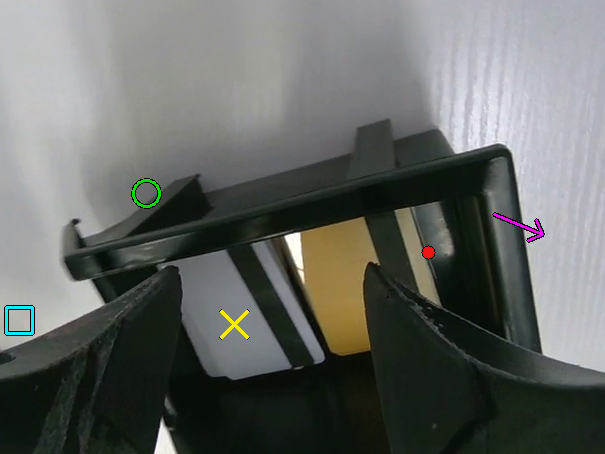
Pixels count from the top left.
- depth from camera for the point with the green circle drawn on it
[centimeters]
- 21.8 centimeters
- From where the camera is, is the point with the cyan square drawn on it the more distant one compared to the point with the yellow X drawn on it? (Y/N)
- Y
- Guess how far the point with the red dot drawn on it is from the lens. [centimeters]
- 18.9 centimeters
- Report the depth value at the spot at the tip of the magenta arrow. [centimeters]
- 19.8 centimeters
